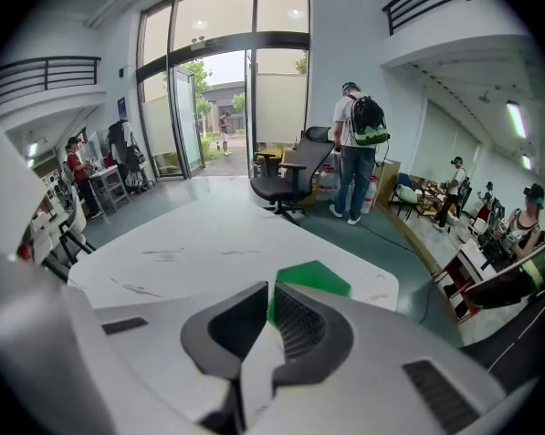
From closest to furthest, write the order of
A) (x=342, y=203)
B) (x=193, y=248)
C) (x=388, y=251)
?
(x=193, y=248)
(x=388, y=251)
(x=342, y=203)

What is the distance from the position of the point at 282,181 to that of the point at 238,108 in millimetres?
2068

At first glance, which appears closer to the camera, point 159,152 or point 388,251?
point 388,251

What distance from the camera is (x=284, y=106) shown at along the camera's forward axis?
1978mm

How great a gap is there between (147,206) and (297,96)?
10.522 ft

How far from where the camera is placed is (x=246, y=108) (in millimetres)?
1987

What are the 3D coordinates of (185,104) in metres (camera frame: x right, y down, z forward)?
(-1.841, -2.379, 2.110)

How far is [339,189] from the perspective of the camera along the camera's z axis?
1.592 metres

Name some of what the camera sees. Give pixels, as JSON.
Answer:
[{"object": "green dish", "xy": [311, 279]}]

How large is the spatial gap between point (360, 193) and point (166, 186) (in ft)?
11.590

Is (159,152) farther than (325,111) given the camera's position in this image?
Yes

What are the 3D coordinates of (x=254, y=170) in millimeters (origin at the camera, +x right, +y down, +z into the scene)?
(-367, -933, 2659)

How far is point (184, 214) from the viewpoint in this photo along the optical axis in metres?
0.438

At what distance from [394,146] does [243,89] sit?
9.953ft

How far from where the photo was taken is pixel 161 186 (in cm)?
254.3

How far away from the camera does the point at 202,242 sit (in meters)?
0.344

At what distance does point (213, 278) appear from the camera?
0.263 metres

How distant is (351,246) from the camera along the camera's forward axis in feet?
4.340
